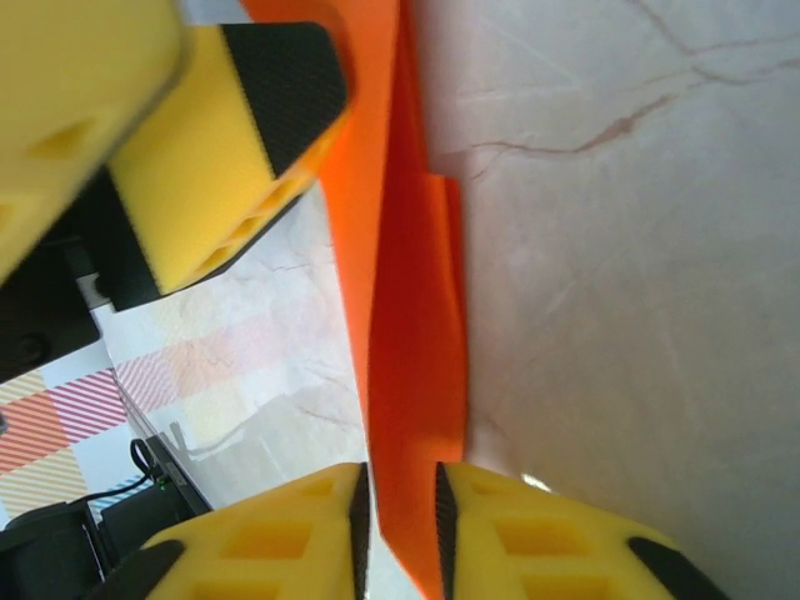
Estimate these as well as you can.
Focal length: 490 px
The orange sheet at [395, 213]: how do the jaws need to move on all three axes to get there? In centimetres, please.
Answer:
Left by 0.1 cm / up by 4.7 cm / forward by 2.2 cm
